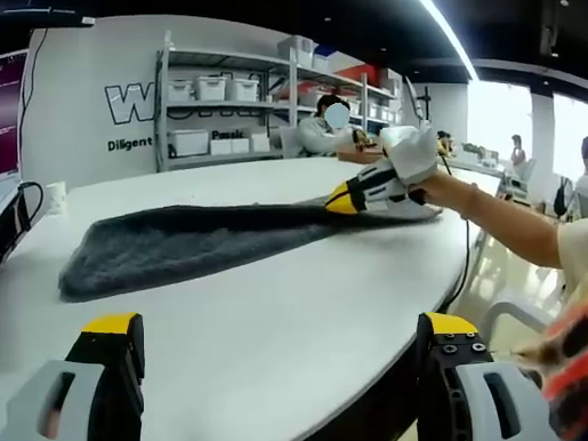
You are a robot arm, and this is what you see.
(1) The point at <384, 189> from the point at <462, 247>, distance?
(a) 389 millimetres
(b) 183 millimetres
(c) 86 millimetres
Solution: b
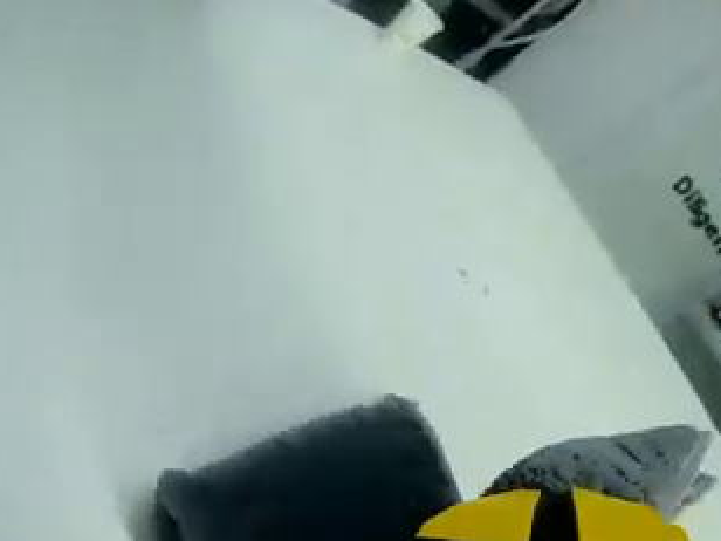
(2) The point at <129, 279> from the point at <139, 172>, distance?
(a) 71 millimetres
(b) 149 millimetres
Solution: a
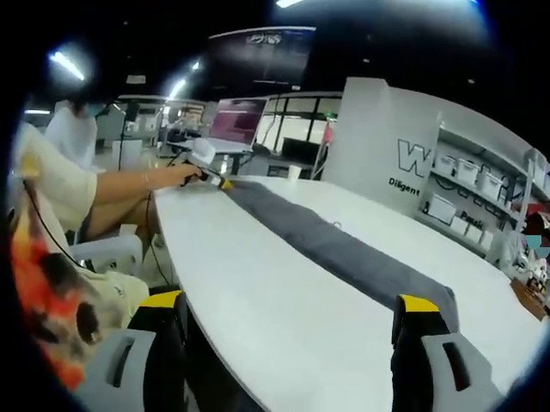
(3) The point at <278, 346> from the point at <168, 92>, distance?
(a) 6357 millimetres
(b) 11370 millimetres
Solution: a
